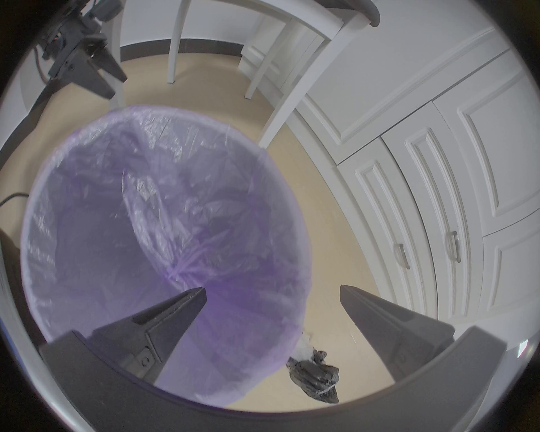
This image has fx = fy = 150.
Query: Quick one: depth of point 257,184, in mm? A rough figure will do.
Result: 129 millimeters or so.
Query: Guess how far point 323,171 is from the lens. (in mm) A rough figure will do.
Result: That's 540 millimeters.
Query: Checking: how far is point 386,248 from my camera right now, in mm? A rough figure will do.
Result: I'd estimate 440 millimeters.
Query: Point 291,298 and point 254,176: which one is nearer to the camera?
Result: Point 291,298 is closest.
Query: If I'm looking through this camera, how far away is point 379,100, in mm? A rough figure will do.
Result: It's about 276 millimeters away.
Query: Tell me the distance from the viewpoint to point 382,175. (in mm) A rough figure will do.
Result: That's 370 millimeters.
